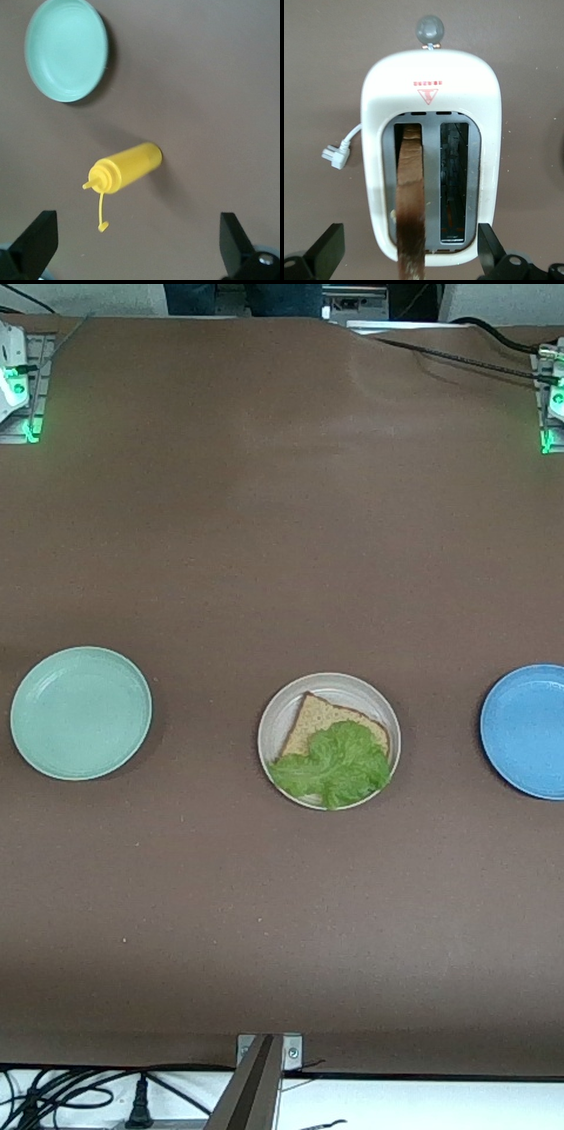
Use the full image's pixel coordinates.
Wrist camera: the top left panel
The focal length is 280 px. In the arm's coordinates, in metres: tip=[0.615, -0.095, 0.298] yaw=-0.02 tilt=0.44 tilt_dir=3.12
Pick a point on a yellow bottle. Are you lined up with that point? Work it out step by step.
Yellow bottle: at (125, 168)
Going straight down, the gripper lands at: (231, 134)
Error right in the image ≈ -0.123 m
Error up in the image ≈ -0.036 m
Image right, in the arm's axes = (cos(yaw), sin(yaw)) = (cos(-0.02), sin(-0.02)) = (1.000, -0.020)
Image up, in the arm's axes = (-sin(yaw), cos(yaw)) = (0.020, 1.000)
Move = error right × image right + error up × image up = -0.123 × (1.000, -0.020) + (-0.036) × (0.020, 1.000) = (-0.124, -0.034) m
Goal = tip + move = (0.615, -0.095) + (-0.124, -0.034) = (0.491, -0.129) m
Distance to move = √((-0.124)² + (-0.034)²) = 0.129 m
Lined up (within 0.02 m)? 0.129 ≥ 0.02, so no
